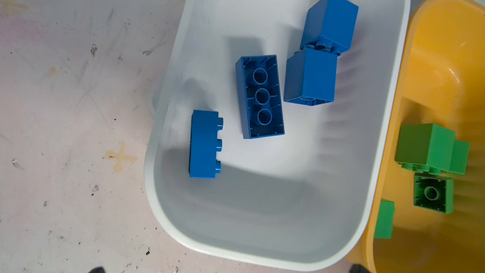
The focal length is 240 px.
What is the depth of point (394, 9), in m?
0.194
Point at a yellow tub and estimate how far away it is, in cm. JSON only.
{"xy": [470, 85], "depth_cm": 26.8}
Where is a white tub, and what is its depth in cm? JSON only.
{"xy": [282, 211], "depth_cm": 22.6}
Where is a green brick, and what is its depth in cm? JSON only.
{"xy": [385, 214], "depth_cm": 21.9}
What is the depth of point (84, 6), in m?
0.196
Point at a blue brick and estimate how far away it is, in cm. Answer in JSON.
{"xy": [255, 69], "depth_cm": 20.2}
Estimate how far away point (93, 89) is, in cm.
19.7
